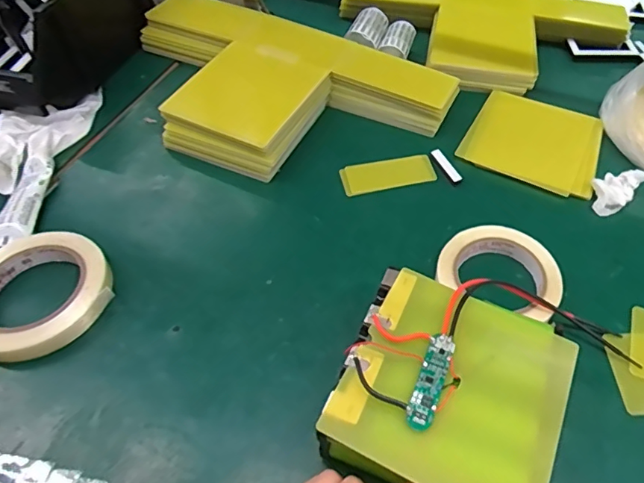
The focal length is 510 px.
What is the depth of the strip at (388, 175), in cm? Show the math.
Edges: (341, 184), (433, 167)
Physical size ≈ 10.5 cm
Apparent size = √((433 − 341)² + (184 − 167)²) = 94 px
Distance from the camera = focal length × physical size ÷ apparent size = 510 × 10.5 ÷ 94 = 57.0 cm
